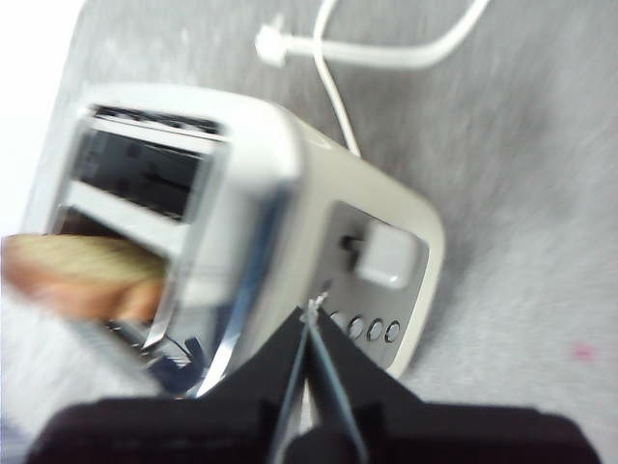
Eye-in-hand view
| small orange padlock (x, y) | not in the image |
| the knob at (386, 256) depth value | 194mm |
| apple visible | no |
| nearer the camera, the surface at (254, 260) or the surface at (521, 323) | the surface at (254, 260) |
